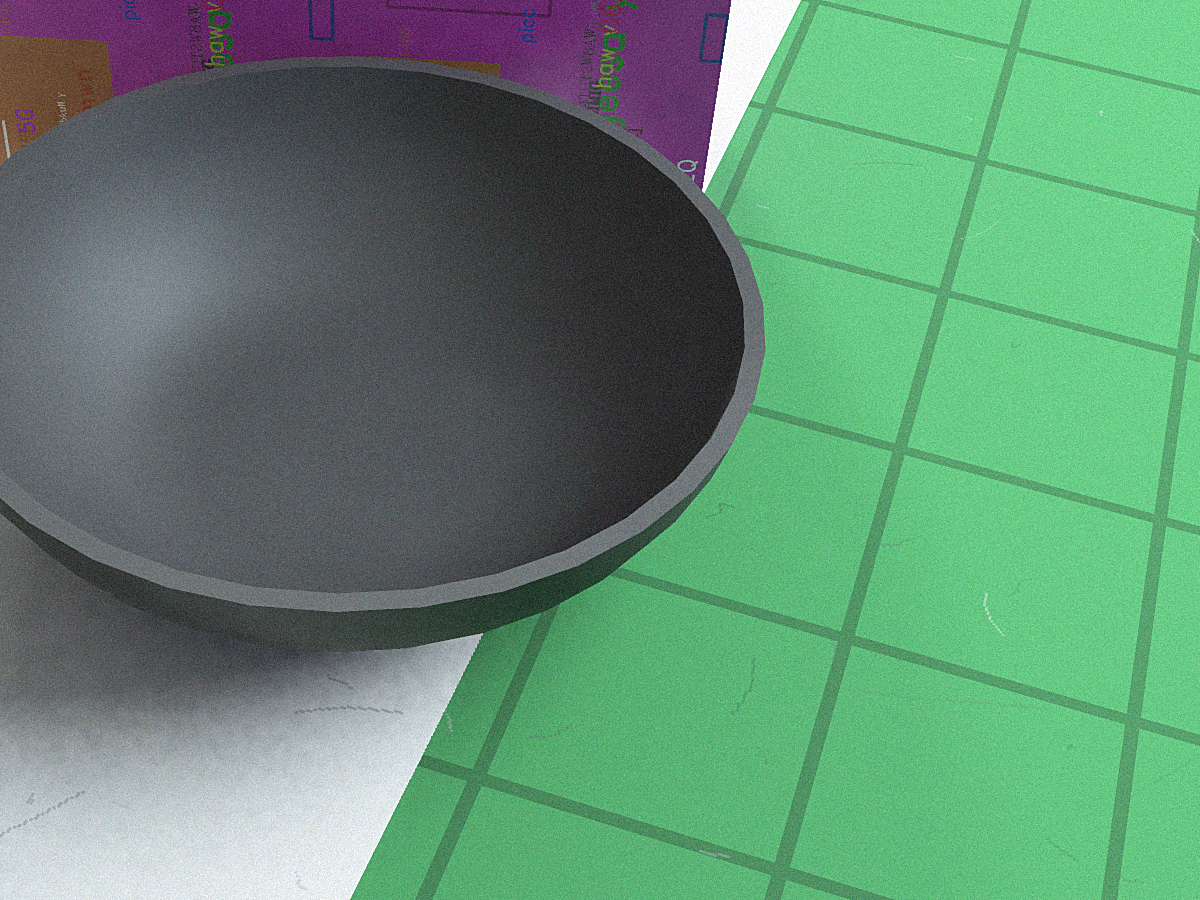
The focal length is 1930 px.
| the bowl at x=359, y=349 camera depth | 0.319 metres |
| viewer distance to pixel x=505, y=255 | 0.325 metres |
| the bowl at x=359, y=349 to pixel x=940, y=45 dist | 0.158 metres |
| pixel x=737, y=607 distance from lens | 0.292 metres |
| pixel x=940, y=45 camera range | 0.408 metres |
